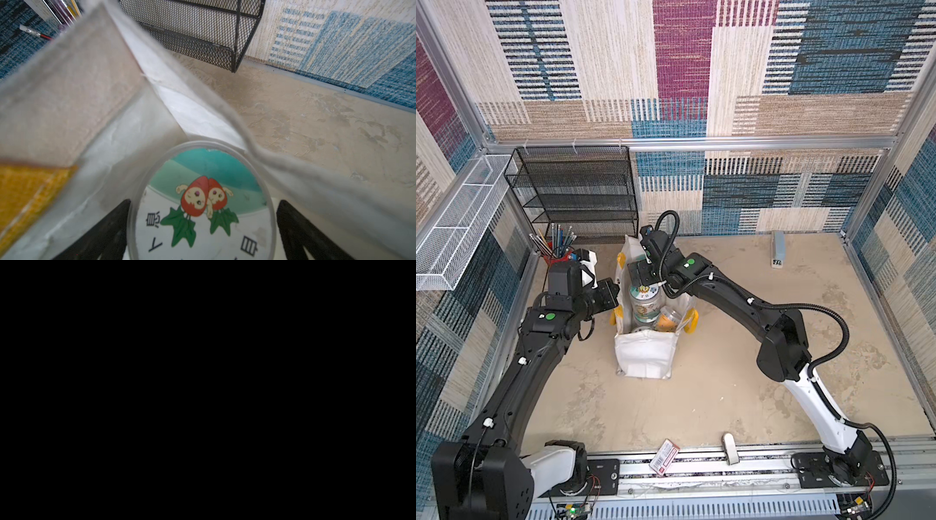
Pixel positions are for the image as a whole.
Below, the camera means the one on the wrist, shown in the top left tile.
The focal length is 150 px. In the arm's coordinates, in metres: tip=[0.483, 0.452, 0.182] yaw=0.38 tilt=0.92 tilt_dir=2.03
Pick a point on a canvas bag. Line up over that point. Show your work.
Canvas bag: at (67, 90)
Spot straight below the gripper: (206, 212)
Offset right in the image ≈ -0.046 m
Offset up in the image ≈ 0.040 m
Image right, in the arm's axes = (cos(yaw), sin(yaw)) = (cos(0.38), sin(0.38)) = (0.929, 0.371)
Image up, in the arm's axes = (-sin(yaw), cos(yaw)) = (-0.371, 0.929)
Move = offset right · image right + offset up · image up = -0.046 · (0.929, 0.371) + 0.040 · (-0.371, 0.929) = (-0.058, 0.020) m
Target = tip + move = (0.483, 0.452) + (-0.058, 0.020) = (0.425, 0.472) m
Distance to move = √((-0.058)² + 0.020²) = 0.061 m
Lined up already (within 0.02 m)? 0.061 ≥ 0.02, so no
